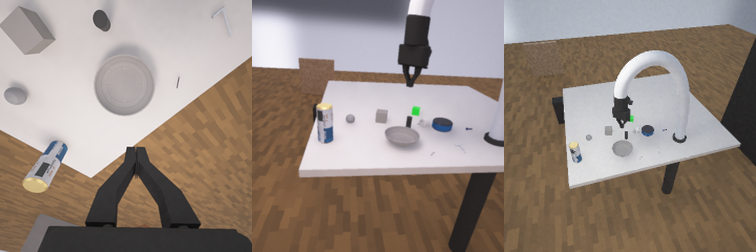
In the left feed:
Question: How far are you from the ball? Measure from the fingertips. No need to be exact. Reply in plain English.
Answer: The Euclidean distance from the gripper fingertips to the ball is 30 centimetres.

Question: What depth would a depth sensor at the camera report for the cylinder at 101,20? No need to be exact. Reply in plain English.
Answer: The distance between the lens and the cylinder at 101,20 is 19 centimetres.

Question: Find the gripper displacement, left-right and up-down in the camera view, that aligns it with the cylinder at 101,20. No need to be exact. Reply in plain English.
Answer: The sideways and vertical offset from the gripper's axis to the cylinder at 101,20 is 5 centimetres left and 12 centimetres up.

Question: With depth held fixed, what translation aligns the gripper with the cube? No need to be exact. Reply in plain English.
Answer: To center the cube on the tool axis, the gripper moves 17 centimetres left and 11 centimetres up.

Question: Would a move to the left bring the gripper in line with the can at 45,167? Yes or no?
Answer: yes

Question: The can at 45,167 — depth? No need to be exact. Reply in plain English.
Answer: From where the picture was taken, the can at 45,167 is about 30 centimetres away.

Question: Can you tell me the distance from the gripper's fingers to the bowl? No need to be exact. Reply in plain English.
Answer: The Euclidean distance from the gripper fingertips to the bowl is 21 centimetres.

